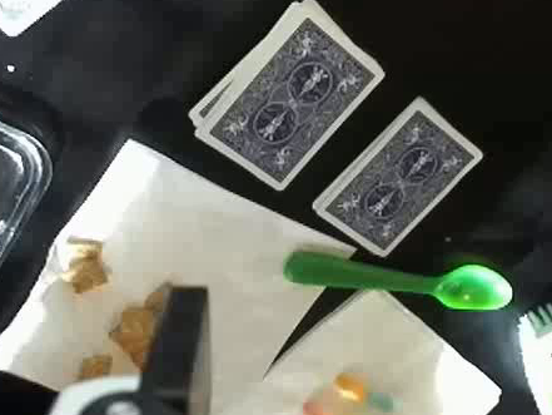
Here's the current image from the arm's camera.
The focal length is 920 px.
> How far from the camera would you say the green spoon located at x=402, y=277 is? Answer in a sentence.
Along the camera's viewing axis, the green spoon located at x=402, y=277 is 57.8 cm out.
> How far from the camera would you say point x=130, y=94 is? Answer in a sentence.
Along the camera's viewing axis, point x=130, y=94 is 46.7 cm out.
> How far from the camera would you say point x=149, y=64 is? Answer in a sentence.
Along the camera's viewing axis, point x=149, y=64 is 46.2 cm out.
